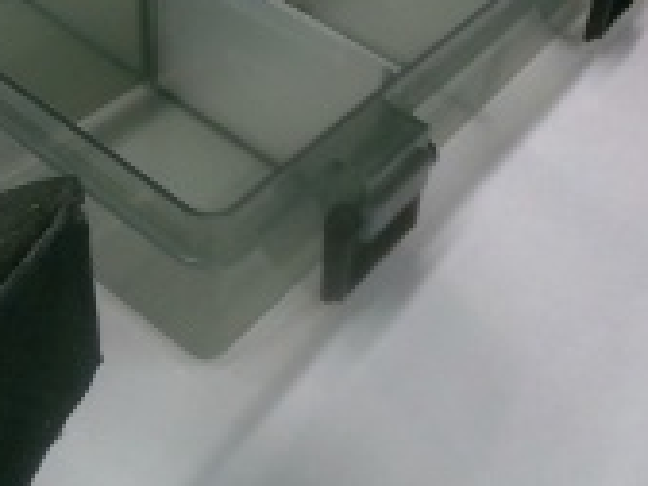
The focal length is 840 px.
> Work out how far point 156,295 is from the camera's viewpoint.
14.5 cm
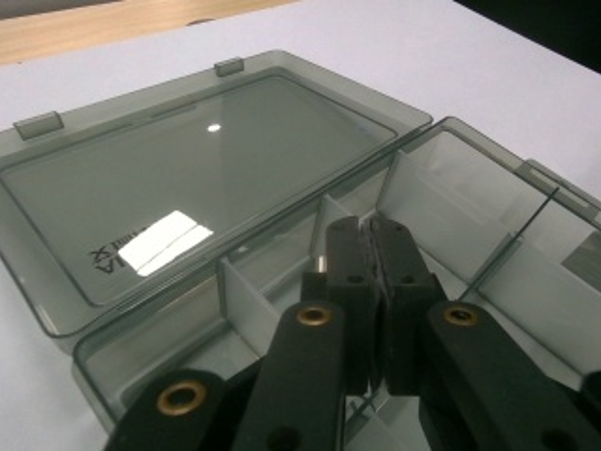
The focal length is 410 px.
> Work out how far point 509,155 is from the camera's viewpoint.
20.0 cm
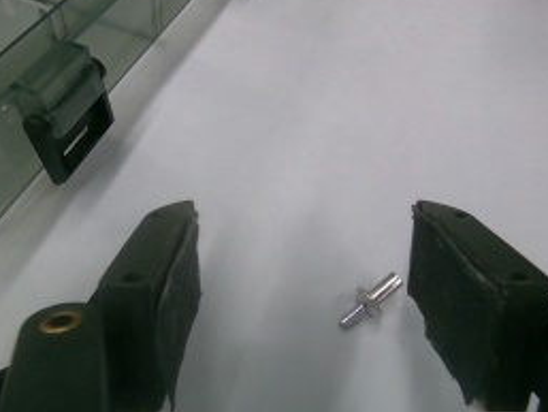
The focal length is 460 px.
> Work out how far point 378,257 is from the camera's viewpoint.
13.4 cm
